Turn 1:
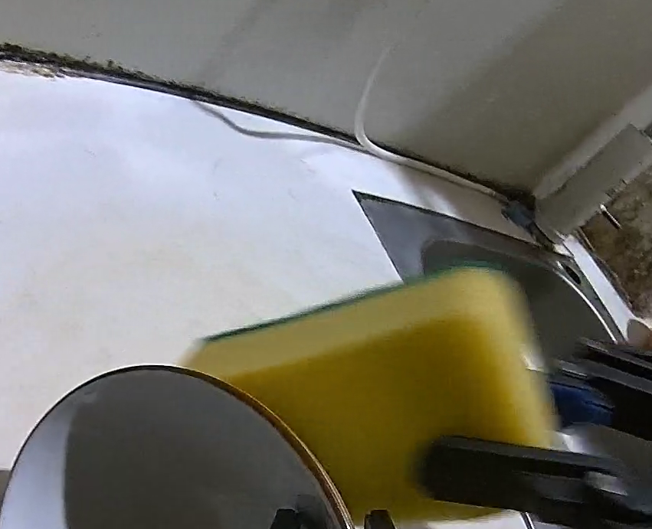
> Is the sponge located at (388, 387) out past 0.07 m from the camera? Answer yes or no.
yes
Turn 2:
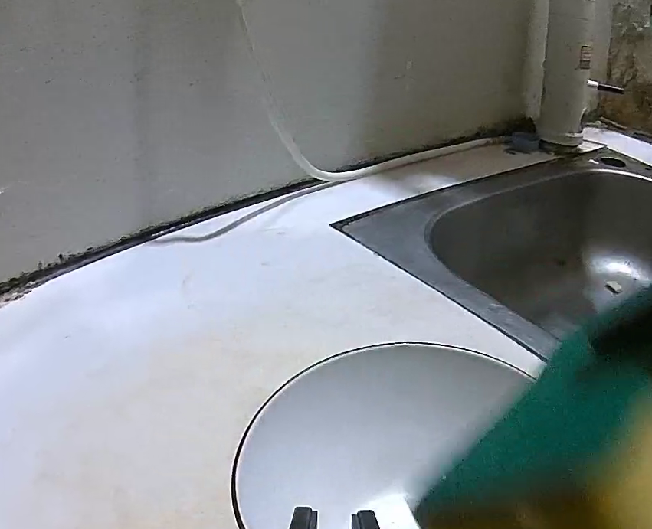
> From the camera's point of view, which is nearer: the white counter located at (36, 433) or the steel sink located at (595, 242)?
the white counter
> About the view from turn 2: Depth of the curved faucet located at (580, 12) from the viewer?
0.53 m
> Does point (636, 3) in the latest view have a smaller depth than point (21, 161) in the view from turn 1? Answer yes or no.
no
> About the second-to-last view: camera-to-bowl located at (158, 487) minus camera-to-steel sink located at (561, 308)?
-0.44 m
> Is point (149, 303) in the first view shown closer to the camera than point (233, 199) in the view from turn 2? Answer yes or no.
yes
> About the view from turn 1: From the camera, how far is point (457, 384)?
0.14 m
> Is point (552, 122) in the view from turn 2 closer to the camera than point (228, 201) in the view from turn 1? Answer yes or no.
no
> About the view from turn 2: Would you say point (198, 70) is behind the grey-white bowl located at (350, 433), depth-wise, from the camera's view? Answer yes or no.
yes
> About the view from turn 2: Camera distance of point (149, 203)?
0.43 m
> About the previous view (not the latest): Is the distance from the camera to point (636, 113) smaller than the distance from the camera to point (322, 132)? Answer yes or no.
no
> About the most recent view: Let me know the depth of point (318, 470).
0.19 m
